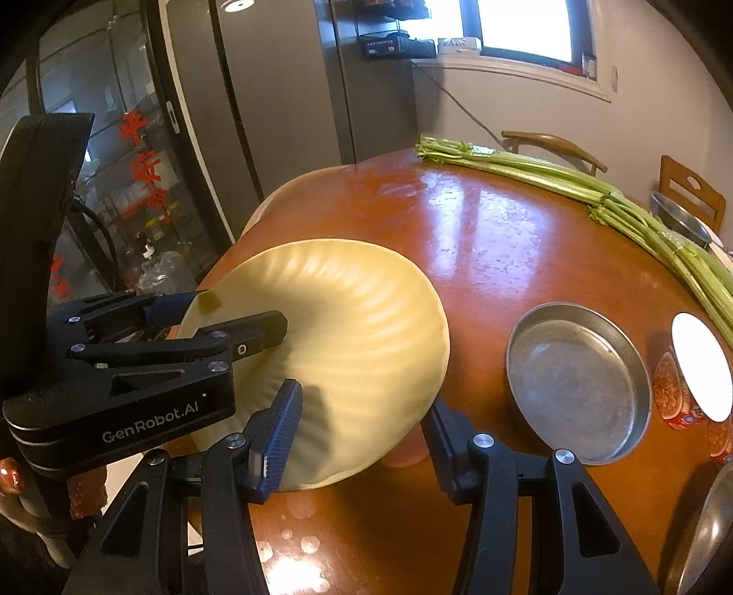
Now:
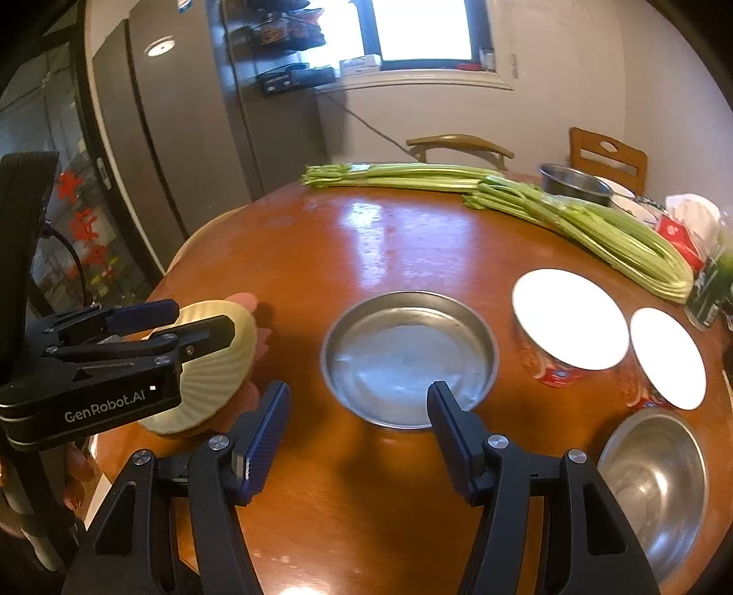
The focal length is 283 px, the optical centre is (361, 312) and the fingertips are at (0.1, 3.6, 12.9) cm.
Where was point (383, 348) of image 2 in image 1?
[548, 366]
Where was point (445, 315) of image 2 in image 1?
[602, 338]
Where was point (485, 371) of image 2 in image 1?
[635, 407]
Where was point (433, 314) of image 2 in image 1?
[591, 335]
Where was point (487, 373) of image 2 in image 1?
[637, 409]
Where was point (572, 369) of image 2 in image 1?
[700, 417]
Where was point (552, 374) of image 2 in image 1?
[682, 418]
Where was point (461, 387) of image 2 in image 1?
[616, 421]
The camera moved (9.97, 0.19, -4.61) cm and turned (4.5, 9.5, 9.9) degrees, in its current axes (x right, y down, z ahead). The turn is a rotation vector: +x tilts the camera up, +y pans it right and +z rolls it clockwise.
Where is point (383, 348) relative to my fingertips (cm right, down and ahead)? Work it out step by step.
Match in image 1: (548, 366)
Lens distortion: too large to triangulate
Estimated depth: about 24.3 cm
Right of the camera = (x - centre x) * depth / focal length = (383 - 361) * 24.3 / 283 = 1.9 cm
Down from the camera = (y - centre y) * depth / focal length = (348 - 312) * 24.3 / 283 = 3.1 cm
From the fingertips = (right, down, depth) - fingertips = (1.9, 3.1, 24.3) - (0.1, 3.6, 12.9) = (1.8, -0.5, 11.4) cm
Between the fingers? no
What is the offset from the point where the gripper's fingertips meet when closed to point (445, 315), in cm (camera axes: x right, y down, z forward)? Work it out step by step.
Match in image 1: (602, 338)
Lens distortion: too large to triangulate
Estimated depth: about 25.3 cm
Right of the camera: about 7.8 cm
Down from the camera: about 0.3 cm
From the fingertips = (right, down, depth) - fingertips = (7.8, 0.3, 25.3) - (0.1, 3.6, 12.9) = (7.7, -3.3, 12.4) cm
Between the fingers? no
